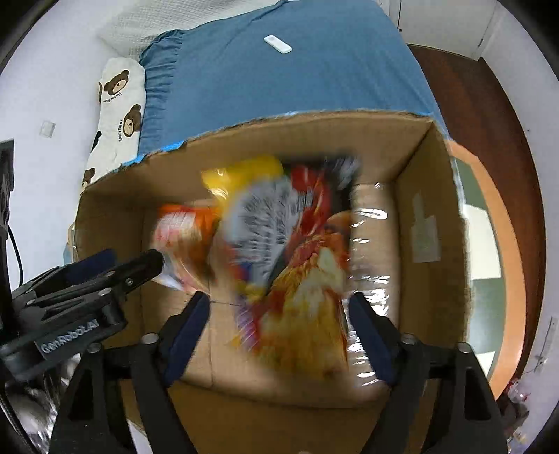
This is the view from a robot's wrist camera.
* **the surface at <130, 108> depth (from camera):** 71.6 centimetres
* **depth to the surface at <162, 121>:** 70.9 centimetres
* **distance between the surface at <130, 108> and the surface at <160, 141>:** 33.9 centimetres
* **closer one (the surface at <160, 141>, the surface at <321, 105>):** the surface at <321, 105>
* **the surface at <197, 76> / the surface at <279, 75> distance:** 38.0 centimetres
